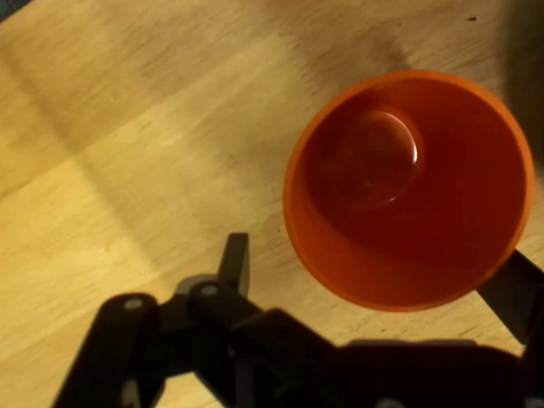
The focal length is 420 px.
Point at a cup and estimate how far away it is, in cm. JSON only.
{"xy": [410, 185], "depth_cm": 20.8}
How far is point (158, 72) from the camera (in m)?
0.201
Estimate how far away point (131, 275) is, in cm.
23.1
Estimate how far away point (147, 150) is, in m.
0.211
